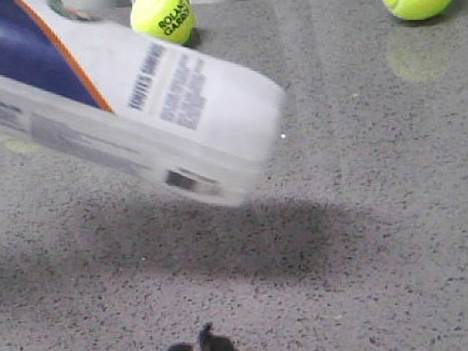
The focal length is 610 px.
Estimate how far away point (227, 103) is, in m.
0.298
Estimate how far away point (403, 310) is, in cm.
33.5
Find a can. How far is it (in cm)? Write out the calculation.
Location: (69, 90)
Opposite edges: (39, 143), (81, 20)
Size in pixels = √((81 - 39)² + (143 - 20)²) = 130 px
True size ≈ 6.4 cm
Distance = focal length × true size / size in pixels = 610 × 6.4 / 130 = 30.0 cm
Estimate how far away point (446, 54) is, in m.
0.520
